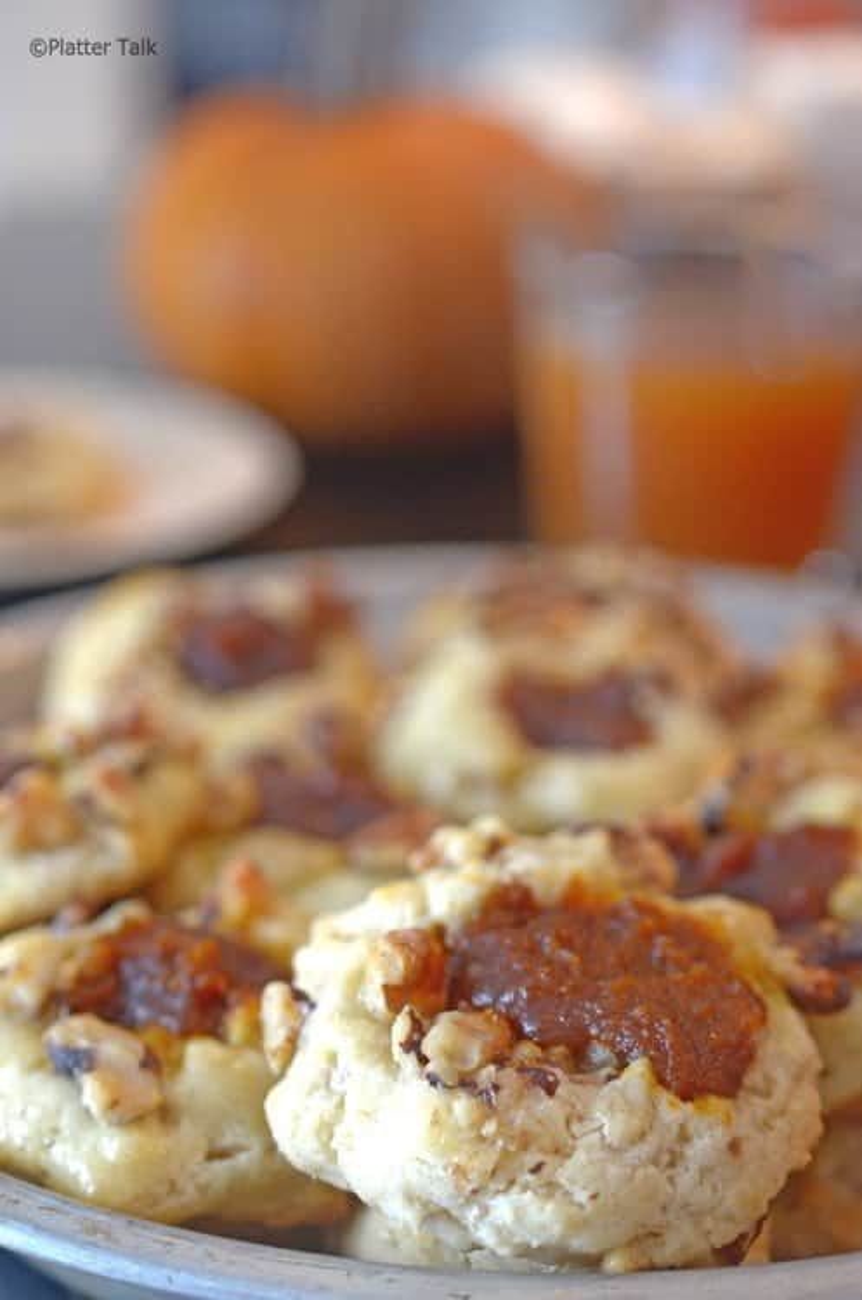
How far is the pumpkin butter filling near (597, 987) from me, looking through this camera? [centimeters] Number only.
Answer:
29.9
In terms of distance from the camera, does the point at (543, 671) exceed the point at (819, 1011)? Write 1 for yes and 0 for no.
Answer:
1
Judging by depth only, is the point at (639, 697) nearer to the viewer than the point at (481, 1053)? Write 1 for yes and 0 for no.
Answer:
0
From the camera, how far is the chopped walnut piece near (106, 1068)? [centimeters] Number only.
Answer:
30.9
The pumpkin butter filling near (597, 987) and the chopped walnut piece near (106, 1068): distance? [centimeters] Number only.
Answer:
5.6
